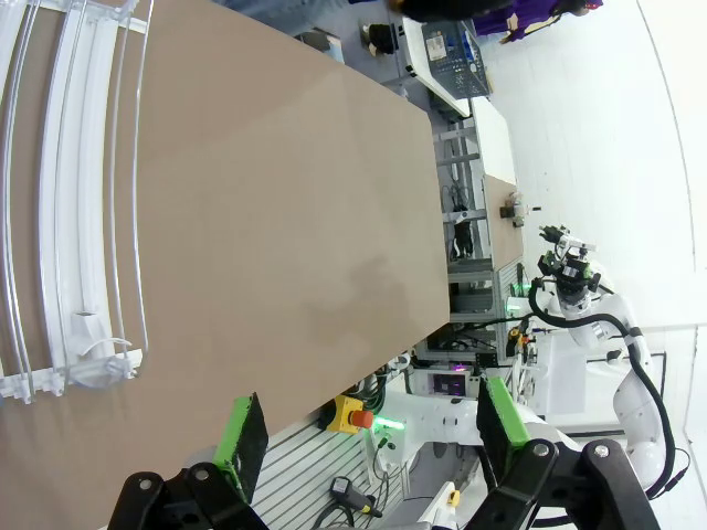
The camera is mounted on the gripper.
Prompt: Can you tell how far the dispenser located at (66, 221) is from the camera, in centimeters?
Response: 29 cm

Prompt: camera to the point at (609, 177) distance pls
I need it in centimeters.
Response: 352 cm

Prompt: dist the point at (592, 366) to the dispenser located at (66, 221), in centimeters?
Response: 403 cm

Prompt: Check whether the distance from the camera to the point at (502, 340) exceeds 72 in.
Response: yes

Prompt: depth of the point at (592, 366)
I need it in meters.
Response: 3.35 m

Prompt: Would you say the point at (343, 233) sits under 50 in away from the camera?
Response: yes

